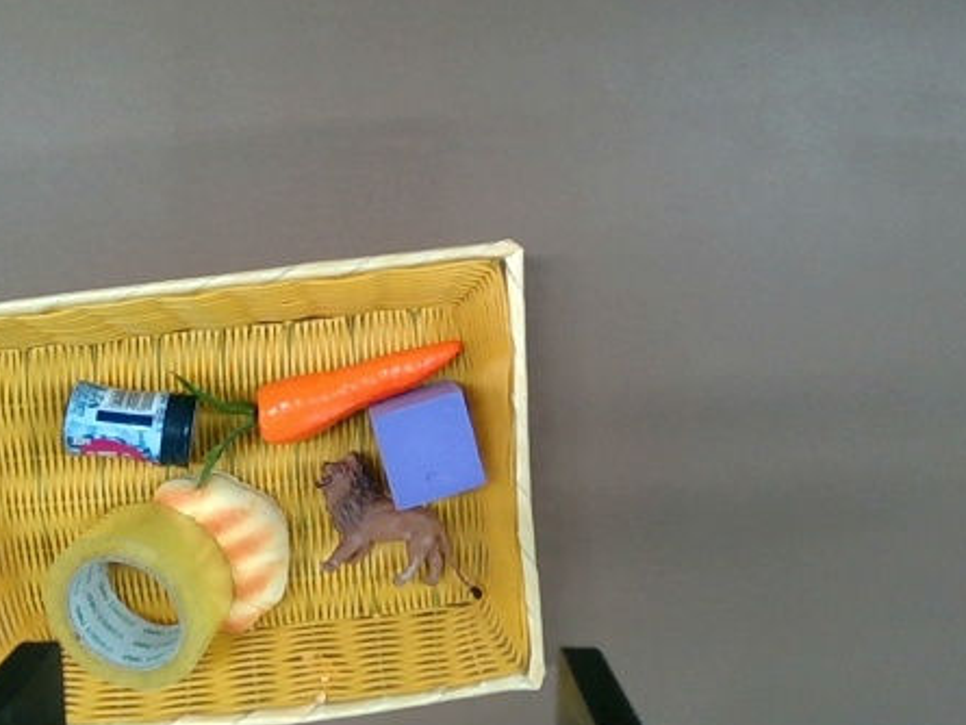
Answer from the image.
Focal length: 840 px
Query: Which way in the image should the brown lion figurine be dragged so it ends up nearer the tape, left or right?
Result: left
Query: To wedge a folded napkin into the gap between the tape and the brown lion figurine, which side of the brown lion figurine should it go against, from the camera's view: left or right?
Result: left
